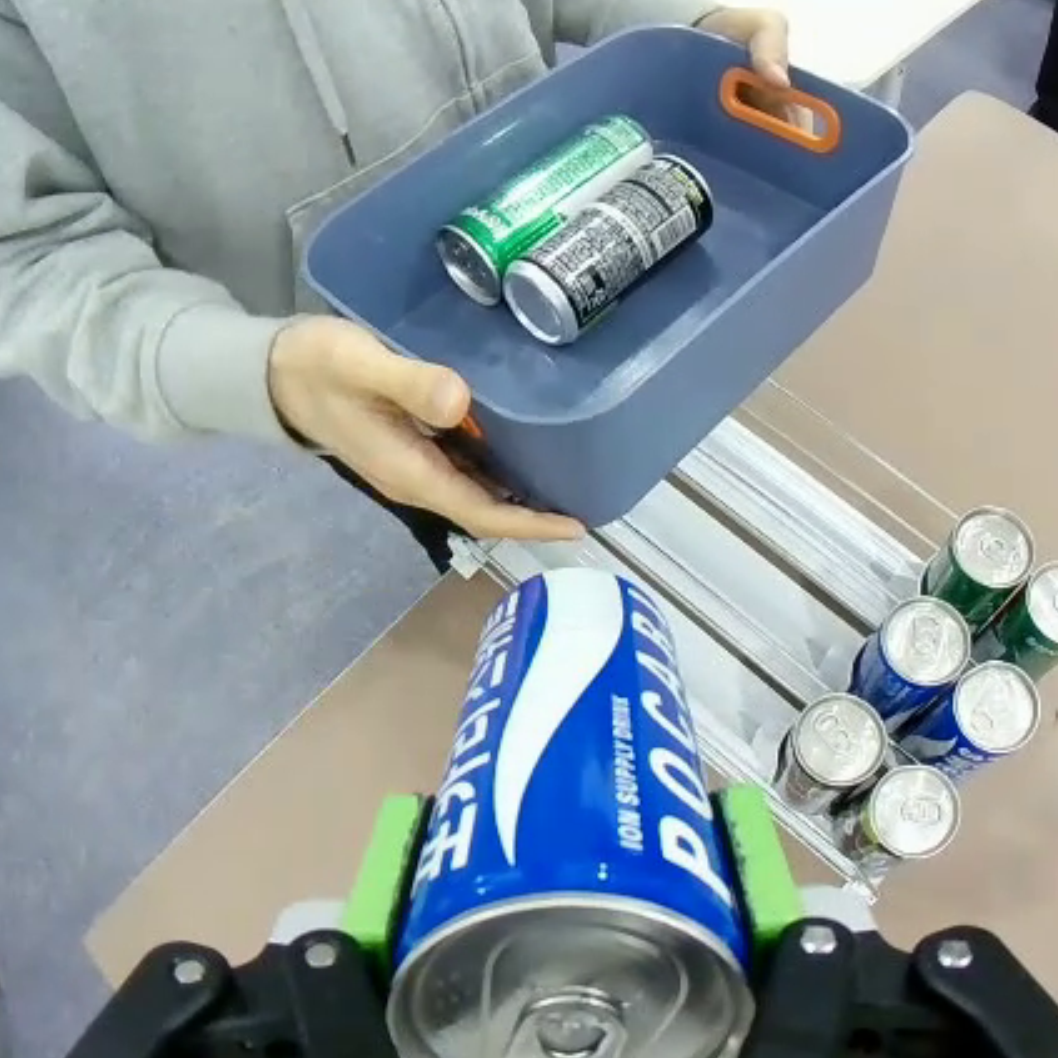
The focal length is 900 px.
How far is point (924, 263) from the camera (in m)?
0.745
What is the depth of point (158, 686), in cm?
160.0
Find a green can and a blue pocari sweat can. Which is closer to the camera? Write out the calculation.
Green can: pixel (526, 211), depth ≈ 45.7 cm
Blue pocari sweat can: pixel (569, 991), depth ≈ 10.4 cm
Compare the depths: 10.4 < 45.7
Closer to the camera: blue pocari sweat can
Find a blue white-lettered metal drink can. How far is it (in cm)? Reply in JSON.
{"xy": [986, 716], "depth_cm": 44.9}
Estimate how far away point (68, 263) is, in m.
0.413
